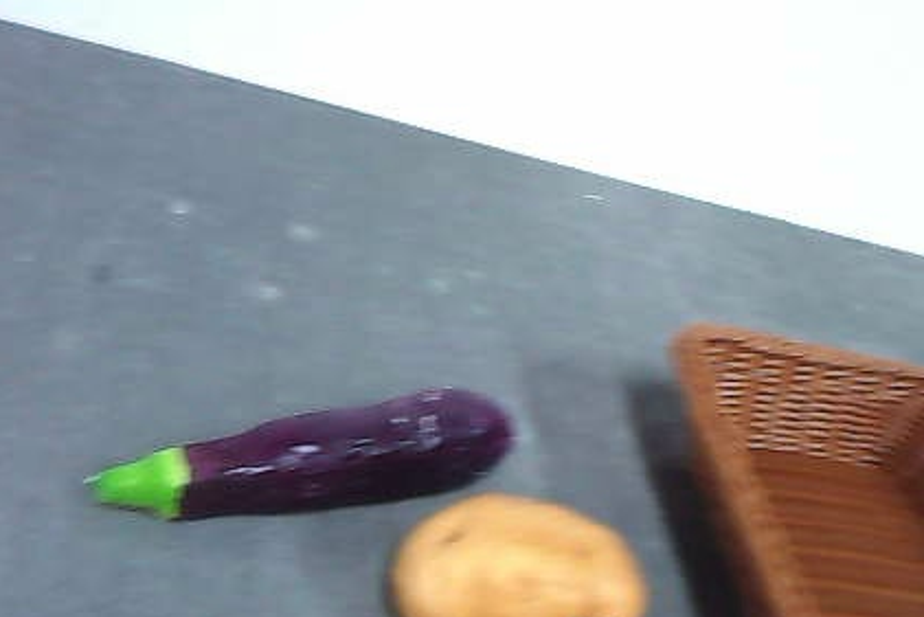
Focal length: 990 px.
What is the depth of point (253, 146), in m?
0.633
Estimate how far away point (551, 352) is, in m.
0.572
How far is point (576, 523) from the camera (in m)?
0.375
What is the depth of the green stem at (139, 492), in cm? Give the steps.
Physical span ≈ 3.3 cm
Opposite edges: (109, 504), (189, 475)
Span in the image = √((189 − 109)² + (504 − 475)²) = 85 px
Depth = focal length × physical span / span in the image = 990 × 3.3 / 85 = 38.4 cm
